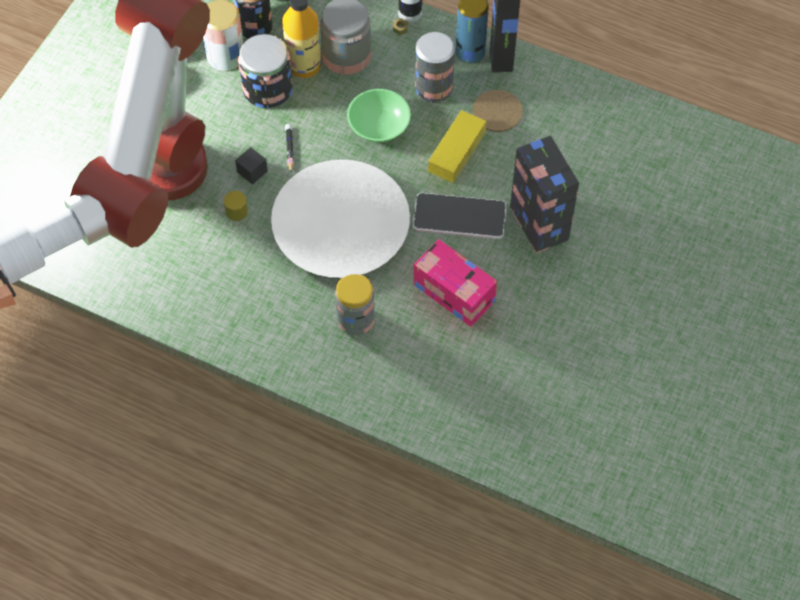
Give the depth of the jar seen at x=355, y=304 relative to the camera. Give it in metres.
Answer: 2.49 metres
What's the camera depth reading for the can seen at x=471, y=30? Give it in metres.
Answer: 2.76 metres
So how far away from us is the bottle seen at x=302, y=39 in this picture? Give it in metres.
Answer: 2.74 metres
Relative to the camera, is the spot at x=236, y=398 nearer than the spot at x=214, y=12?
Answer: no
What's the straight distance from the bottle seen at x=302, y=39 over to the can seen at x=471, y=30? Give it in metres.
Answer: 0.29 metres
